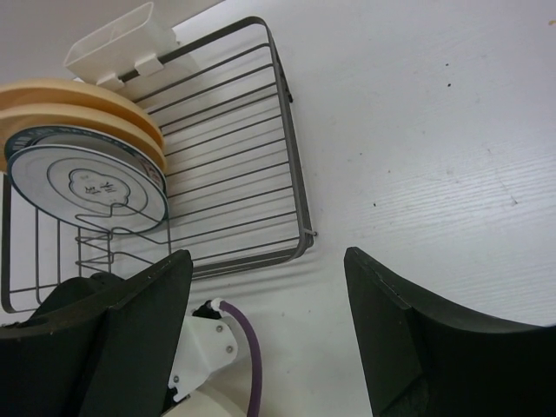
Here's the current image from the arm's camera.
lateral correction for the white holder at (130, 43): Left
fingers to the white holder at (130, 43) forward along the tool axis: 29 centimeters
